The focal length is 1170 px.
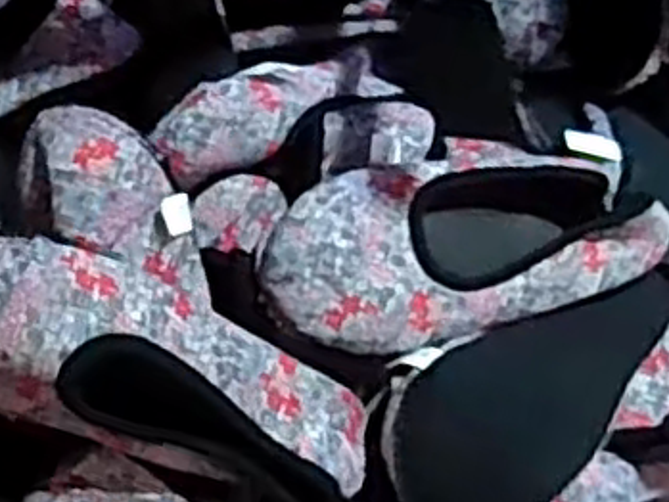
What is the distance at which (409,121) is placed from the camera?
74.0cm

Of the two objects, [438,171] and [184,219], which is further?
[438,171]

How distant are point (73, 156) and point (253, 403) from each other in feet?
0.525

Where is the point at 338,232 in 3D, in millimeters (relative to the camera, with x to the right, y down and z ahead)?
(2, -10, 654)

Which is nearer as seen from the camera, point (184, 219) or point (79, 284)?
point (79, 284)

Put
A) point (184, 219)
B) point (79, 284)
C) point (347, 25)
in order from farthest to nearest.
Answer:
point (347, 25) → point (184, 219) → point (79, 284)

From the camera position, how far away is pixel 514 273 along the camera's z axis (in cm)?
68.4

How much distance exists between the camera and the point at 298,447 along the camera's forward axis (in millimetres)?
616

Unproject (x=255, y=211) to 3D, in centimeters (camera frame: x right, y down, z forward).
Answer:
(-4.6, -2.3, 68.9)

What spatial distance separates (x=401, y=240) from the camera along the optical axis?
0.659 metres

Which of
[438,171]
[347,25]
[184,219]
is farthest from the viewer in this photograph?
[347,25]

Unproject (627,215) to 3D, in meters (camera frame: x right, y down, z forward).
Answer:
(0.169, -0.021, 0.708)

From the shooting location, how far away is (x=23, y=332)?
54.9 centimetres

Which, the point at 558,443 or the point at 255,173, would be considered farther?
the point at 255,173

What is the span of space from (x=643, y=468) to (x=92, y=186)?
39.0 centimetres

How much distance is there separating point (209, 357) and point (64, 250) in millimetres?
93

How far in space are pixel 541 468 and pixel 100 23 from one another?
40.4cm

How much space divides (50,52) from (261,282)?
9.92 inches

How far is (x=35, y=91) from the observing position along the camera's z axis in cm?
76.1

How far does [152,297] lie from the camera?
595mm

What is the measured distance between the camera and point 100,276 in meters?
0.581

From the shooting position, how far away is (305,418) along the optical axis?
62.7 cm

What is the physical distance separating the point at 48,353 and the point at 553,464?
0.276 metres
